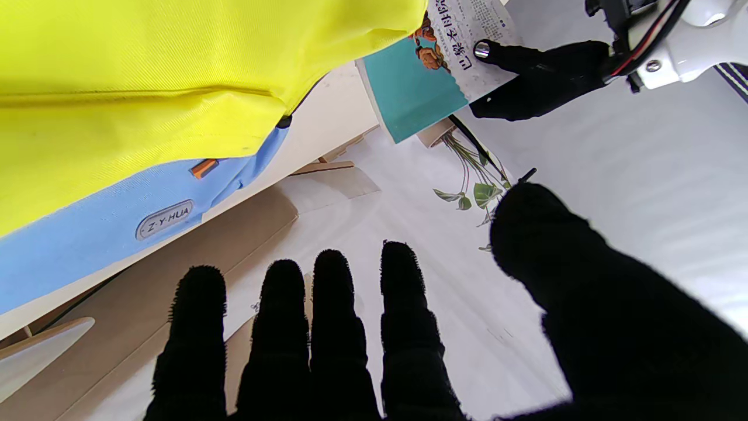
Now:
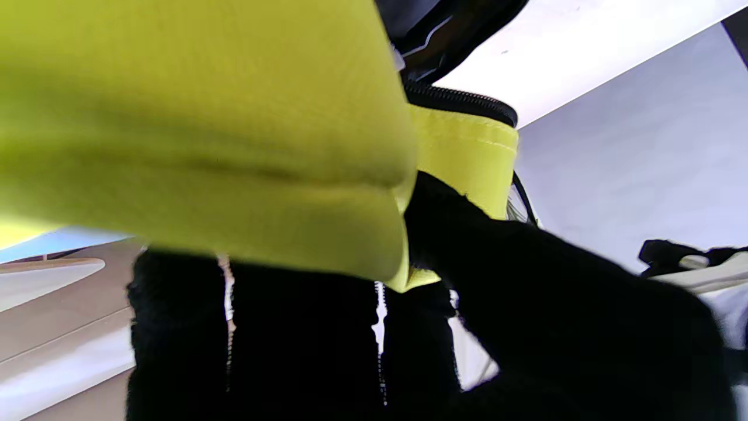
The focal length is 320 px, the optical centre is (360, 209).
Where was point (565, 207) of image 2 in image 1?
[510, 134]
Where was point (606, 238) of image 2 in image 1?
[553, 149]
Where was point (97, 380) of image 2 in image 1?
out of view
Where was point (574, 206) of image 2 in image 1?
[517, 131]
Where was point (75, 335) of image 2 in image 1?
[90, 398]
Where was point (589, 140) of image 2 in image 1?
hidden
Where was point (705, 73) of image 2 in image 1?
out of view
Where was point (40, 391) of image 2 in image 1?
out of view
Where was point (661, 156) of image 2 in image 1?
hidden
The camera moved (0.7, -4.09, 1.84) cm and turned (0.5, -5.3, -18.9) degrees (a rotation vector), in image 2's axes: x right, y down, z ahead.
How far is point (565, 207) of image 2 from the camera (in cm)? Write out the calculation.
Match in image 1: (510, 134)
Lens distortion: small
Without the rotation = (510, 134) rotated by (-0.5, 5.3, 18.9) degrees = (564, 193)
Shift in y = 193 − 207 = -14 px
Pixels from centre = 193 − 209 = -16 px
Depth = (focal length × move down − pixels from centre × move ahead) ÷ shift = (320 × (-4.09) − (-16) × 1.84) ÷ (-14) = (-1308.8 − (-29.44)) ÷ (-14) = -1279.36 ÷ (-14) = 91.4 cm
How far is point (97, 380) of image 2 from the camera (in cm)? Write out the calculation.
Match in image 1: out of view, so can't triangulate
Depth by eye ≈ 42.9 cm
